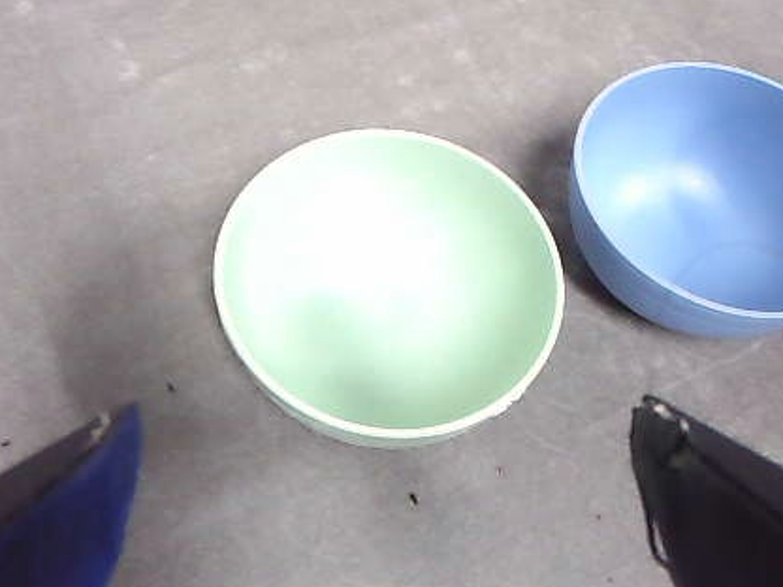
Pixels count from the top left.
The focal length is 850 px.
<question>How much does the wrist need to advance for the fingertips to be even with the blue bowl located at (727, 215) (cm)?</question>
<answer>33.1 centimeters</answer>
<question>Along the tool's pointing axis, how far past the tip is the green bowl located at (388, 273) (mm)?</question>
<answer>288 millimeters</answer>
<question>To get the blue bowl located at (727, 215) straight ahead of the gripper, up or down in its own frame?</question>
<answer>down</answer>
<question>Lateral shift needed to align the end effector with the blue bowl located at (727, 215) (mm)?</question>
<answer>right by 185 millimeters</answer>
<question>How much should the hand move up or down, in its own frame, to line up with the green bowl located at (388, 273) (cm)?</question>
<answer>down by 8.9 centimeters</answer>
